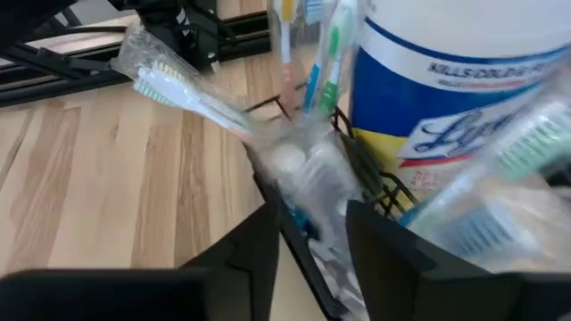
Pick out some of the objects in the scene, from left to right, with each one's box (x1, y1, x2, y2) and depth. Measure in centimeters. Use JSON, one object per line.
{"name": "wrapped toothbrush", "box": [111, 25, 258, 141], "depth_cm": 15.4}
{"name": "black wire basket", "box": [245, 95, 418, 320], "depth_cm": 20.4}
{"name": "disinfecting wipes canister", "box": [351, 0, 571, 190], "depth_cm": 13.5}
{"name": "green toothbrush", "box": [489, 103, 571, 181], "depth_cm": 9.9}

